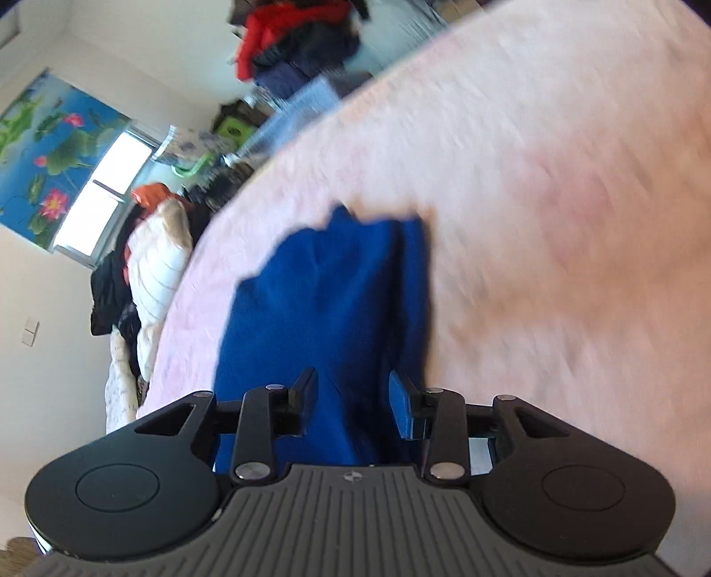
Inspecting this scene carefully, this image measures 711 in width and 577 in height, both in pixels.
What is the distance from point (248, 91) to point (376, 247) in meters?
2.655

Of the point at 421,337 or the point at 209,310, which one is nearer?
the point at 421,337

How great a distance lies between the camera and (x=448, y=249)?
21.7 centimetres

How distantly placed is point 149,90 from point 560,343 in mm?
3138

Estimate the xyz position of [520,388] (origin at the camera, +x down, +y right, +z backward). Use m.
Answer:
(0.045, 0.084, -0.145)

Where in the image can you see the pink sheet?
(555, 199)

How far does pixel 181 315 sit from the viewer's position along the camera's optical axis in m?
0.624

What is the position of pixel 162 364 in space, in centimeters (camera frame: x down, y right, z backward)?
(14.6, -41.1, -63.0)

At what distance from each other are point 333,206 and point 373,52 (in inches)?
56.23

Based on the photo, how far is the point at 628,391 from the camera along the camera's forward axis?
103 millimetres

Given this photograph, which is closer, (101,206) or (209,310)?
(209,310)

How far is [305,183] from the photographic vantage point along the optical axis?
1.436ft

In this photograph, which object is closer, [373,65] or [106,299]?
[106,299]

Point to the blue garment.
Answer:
(320, 302)

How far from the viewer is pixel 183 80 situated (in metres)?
2.059

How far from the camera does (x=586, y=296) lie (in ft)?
0.445

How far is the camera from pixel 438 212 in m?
0.236

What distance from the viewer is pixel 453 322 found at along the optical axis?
0.192m

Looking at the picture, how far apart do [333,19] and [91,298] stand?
2128mm
